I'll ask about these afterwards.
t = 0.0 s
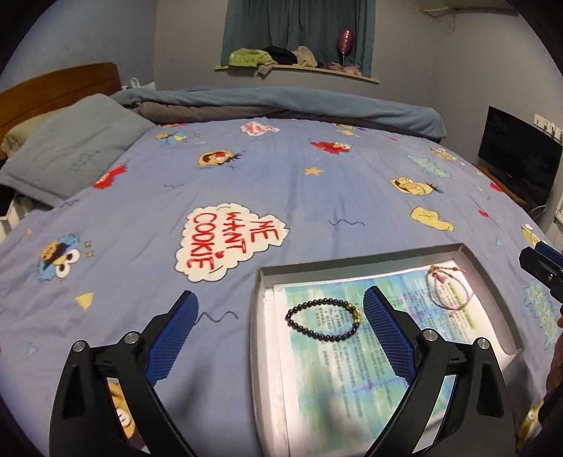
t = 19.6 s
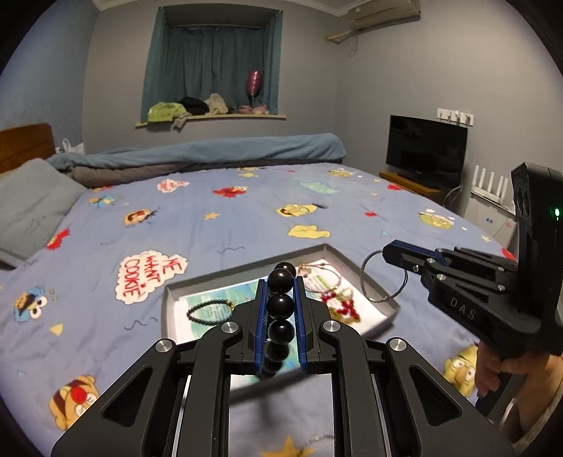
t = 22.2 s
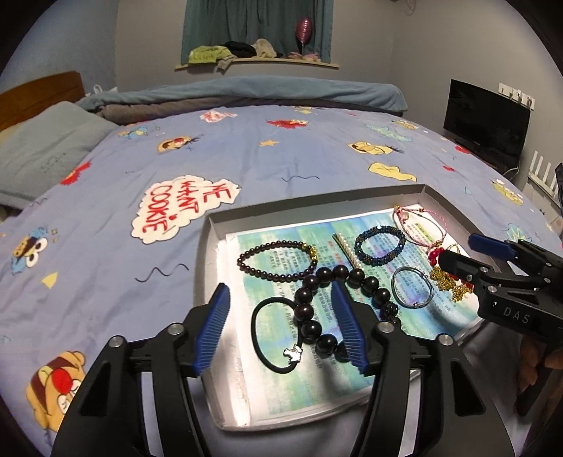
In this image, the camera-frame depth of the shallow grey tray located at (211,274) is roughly eighteen centimetres.
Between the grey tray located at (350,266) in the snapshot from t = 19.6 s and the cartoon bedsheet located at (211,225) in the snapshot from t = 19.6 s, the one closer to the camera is the grey tray.
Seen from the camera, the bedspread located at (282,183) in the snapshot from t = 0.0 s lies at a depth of forty-two centimetres.
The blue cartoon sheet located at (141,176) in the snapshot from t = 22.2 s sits thirty-four centimetres from the camera.
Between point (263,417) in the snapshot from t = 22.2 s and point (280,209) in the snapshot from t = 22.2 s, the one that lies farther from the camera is point (280,209) in the snapshot from t = 22.2 s.
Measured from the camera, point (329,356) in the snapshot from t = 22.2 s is thirteen centimetres away.
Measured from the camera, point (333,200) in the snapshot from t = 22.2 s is twenty-four centimetres away.
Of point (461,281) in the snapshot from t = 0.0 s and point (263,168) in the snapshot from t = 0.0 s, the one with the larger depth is point (263,168) in the snapshot from t = 0.0 s.
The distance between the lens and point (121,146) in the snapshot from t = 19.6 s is one hundred sixty-three centimetres.
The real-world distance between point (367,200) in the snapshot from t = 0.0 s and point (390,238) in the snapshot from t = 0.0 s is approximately eleven centimetres.
